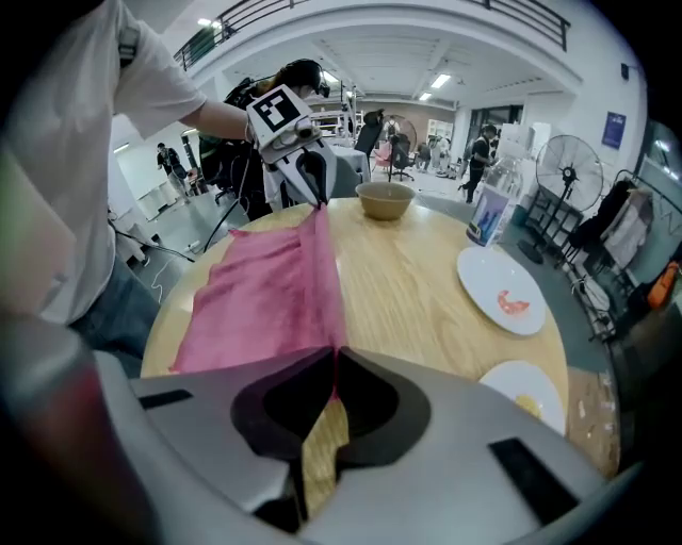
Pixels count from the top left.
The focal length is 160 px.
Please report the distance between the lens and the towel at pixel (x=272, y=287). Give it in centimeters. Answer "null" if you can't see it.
19.2cm.
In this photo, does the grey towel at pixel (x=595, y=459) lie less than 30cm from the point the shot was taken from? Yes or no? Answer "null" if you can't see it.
null
